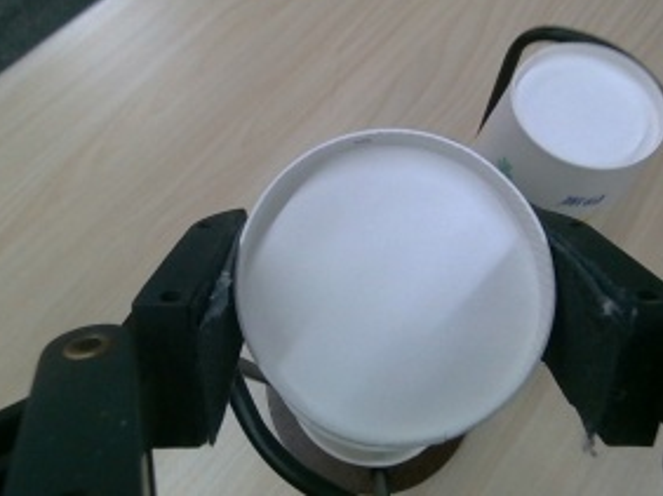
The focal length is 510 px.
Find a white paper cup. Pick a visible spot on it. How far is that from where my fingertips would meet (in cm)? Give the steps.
Where the fingertips would meet: pixel (380, 247), depth ≈ 11.4 cm
White paper cup: pixel (396, 271), depth ≈ 8.6 cm
Forward = object depth − fingertip depth = 8.6 − 11.4 = -2.8 cm
Right of the fingertips ≈ 0.0 cm
Down from the fingertips ≈ 0.2 cm
Straight-line distance = √(forward² + right² + down²) = √((-2.8)² + 0.0² + 0.2²) = 2.8 cm
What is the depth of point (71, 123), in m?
0.346
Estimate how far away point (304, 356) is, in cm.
8.2
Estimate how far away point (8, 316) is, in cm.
29.0
